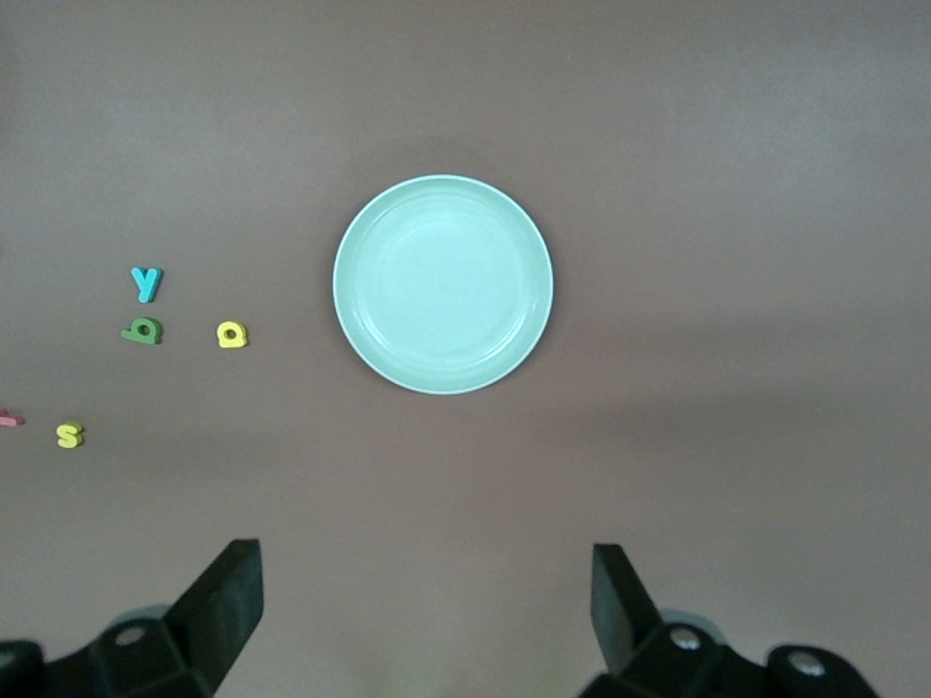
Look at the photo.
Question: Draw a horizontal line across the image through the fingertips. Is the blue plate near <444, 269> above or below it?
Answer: above

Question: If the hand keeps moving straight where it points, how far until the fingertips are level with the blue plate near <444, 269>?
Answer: 14.7 inches

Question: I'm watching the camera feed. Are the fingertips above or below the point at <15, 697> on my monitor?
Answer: above

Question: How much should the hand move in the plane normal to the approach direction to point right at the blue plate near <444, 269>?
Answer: 0.3 inches left, then 3.7 inches up

